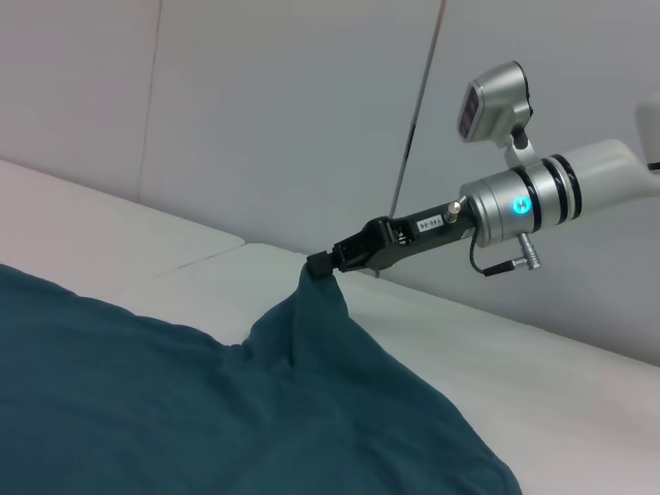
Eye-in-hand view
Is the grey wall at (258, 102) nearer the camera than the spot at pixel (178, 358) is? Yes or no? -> no
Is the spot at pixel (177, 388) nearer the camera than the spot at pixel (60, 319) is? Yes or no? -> yes
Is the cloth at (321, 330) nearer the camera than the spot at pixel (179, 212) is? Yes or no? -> yes
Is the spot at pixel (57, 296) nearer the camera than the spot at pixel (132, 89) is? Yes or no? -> yes
